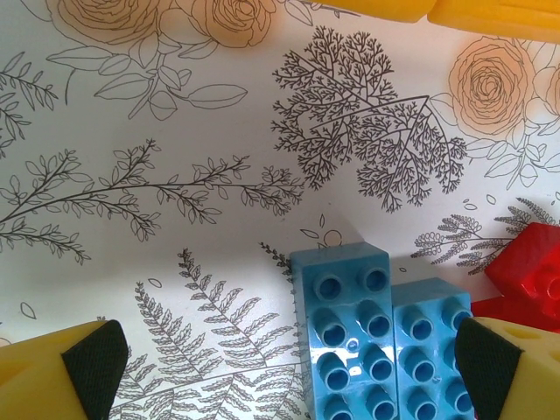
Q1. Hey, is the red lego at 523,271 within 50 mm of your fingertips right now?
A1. no

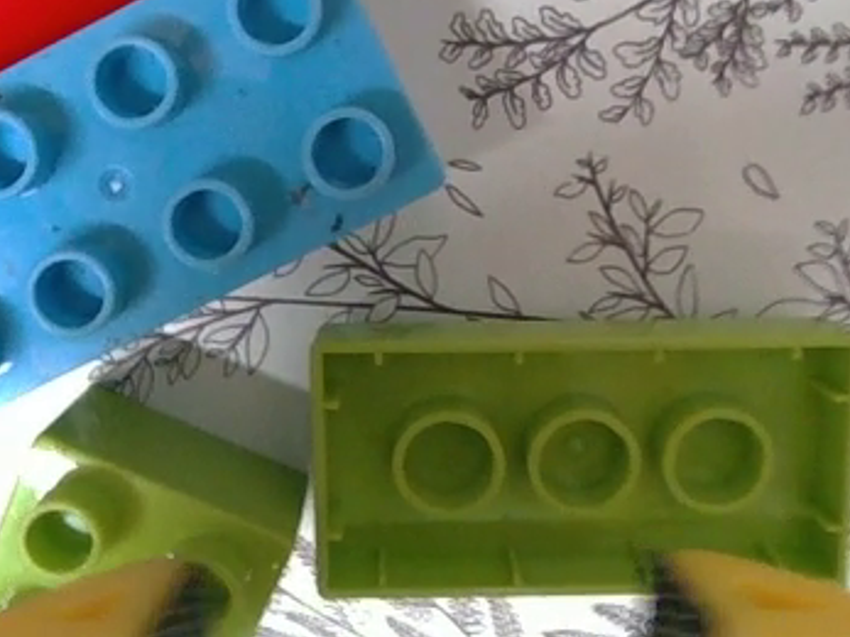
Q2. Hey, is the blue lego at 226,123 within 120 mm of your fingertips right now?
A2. yes

